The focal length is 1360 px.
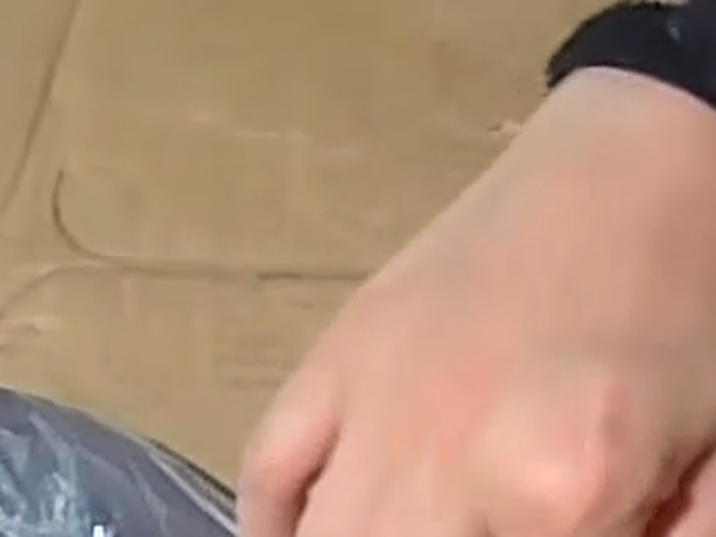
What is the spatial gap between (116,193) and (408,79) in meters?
0.095

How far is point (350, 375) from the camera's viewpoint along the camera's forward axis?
264 millimetres

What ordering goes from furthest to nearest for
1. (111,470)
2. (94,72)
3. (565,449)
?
(94,72) → (111,470) → (565,449)

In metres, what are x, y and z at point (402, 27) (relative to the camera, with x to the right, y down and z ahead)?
(0.014, -0.078, 0.440)

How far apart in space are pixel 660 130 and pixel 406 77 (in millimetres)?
172

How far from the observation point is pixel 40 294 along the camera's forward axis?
38.9cm

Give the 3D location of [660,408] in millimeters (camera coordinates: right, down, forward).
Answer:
(53, 25, 238)

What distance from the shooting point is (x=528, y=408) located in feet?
0.771

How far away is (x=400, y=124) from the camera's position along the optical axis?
1.363ft

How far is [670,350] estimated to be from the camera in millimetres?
242

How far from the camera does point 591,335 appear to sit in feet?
0.787

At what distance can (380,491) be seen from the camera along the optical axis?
0.823 ft

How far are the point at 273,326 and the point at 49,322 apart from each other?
2.37 inches

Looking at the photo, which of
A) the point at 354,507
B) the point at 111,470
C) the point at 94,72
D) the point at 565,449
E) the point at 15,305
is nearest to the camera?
the point at 565,449

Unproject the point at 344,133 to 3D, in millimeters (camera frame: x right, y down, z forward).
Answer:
(-4, -41, 416)

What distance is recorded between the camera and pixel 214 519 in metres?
0.326

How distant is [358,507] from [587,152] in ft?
0.263

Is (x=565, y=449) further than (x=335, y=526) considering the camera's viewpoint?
No

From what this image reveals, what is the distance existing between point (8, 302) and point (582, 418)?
0.670 feet

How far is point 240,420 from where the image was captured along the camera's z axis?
1.187 feet

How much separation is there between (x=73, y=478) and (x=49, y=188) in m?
0.110

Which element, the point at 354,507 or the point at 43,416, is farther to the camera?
the point at 43,416

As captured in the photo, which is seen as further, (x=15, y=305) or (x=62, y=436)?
(x=15, y=305)
